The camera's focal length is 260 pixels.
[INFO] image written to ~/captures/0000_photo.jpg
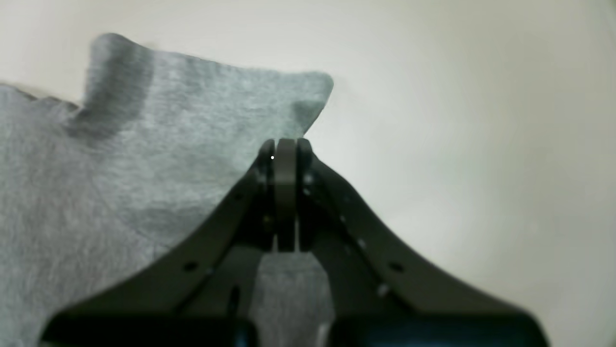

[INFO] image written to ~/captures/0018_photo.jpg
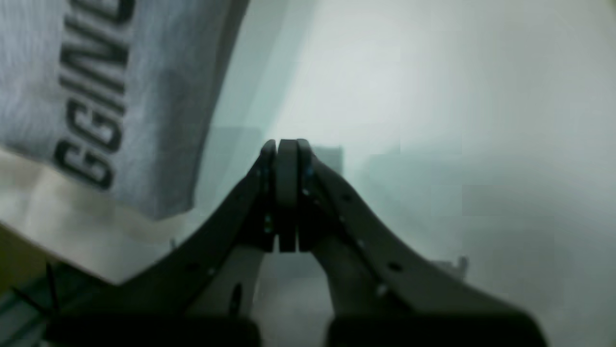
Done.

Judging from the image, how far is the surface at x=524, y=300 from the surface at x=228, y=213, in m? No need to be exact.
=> 0.20 m.
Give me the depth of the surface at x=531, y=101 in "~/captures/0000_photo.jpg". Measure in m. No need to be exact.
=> 0.21 m.
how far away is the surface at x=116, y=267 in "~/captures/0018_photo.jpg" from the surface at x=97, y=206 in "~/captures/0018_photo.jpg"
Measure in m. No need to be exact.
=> 0.05 m.
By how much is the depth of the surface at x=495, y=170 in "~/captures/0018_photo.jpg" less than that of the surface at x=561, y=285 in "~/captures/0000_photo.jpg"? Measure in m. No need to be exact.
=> 0.05 m.
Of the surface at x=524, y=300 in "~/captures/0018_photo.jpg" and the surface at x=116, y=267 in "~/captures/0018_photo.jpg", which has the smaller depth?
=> The surface at x=524, y=300 in "~/captures/0018_photo.jpg".
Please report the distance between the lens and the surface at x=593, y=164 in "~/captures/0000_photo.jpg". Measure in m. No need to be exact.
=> 0.21 m.
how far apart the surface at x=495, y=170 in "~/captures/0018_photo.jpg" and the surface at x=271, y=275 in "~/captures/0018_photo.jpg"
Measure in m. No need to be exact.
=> 0.16 m.
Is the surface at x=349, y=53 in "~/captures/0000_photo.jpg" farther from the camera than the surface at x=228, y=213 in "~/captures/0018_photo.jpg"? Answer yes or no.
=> Yes.
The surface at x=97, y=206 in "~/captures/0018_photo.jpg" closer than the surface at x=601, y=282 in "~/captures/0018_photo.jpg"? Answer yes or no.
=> No.
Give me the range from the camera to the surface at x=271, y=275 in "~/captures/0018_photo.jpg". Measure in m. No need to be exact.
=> 0.19 m.
